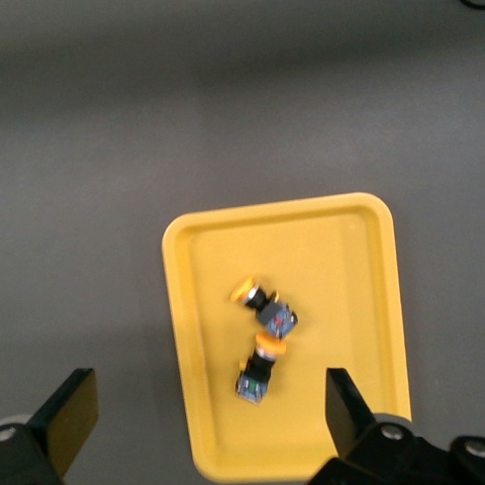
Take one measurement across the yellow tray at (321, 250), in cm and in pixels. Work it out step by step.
Actual size: about 26.5 cm
Edge pixels: (177, 355), (402, 326)
Size in the image = sqrt((402 - 177)^2 + (355 - 326)^2) = 227 px
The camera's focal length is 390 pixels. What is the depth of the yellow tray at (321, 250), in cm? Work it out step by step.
Distance from the camera = focal length * actual size / size in the image = 390 * 26.5 / 227 = 45.5 cm
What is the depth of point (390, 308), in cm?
44.0
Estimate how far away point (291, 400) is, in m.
0.493
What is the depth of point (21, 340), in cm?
53.8
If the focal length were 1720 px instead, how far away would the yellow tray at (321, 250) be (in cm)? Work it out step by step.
Distance from the camera = focal length * actual size / size in the image = 1720 * 26.5 / 227 = 200.8 cm
